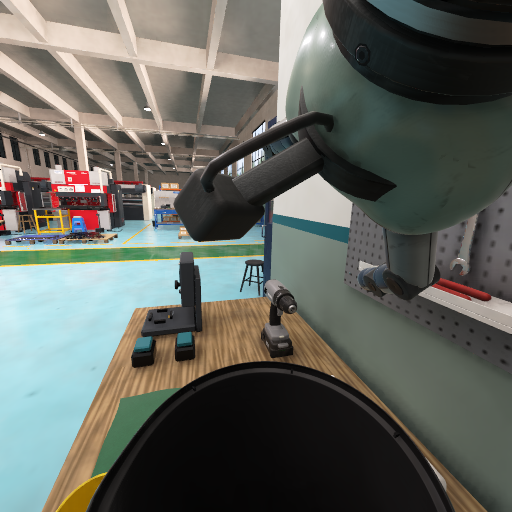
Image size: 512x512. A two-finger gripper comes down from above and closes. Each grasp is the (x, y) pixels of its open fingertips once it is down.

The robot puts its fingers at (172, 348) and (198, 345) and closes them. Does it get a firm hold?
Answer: Yes

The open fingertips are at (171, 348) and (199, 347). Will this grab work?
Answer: Yes

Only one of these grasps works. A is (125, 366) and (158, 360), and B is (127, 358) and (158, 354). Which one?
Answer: B

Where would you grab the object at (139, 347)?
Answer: [[130, 354], [160, 349]]

